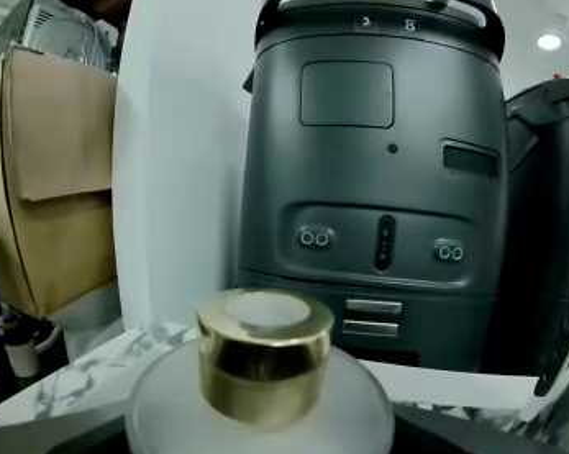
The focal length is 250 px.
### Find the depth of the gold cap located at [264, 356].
Seen from the camera, the gold cap located at [264, 356] lies at a depth of 6 cm.

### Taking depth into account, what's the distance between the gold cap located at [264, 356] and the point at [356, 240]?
The gold cap located at [264, 356] and the point at [356, 240] are 38 cm apart.

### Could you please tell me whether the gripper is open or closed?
The gripper looks open, with its jaws spread to either side of the object in front of it.

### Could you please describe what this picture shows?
A frosted, rounded container with a shiny gold top is close to the camera, with a large dark grey machine behind it, a white wall and cardboard boxes to the left.

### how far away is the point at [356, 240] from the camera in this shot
The point at [356, 240] lies at roughly 42 cm from the camera.

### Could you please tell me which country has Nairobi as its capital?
Kenya

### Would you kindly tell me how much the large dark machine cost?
I can't tell its price from a photo.

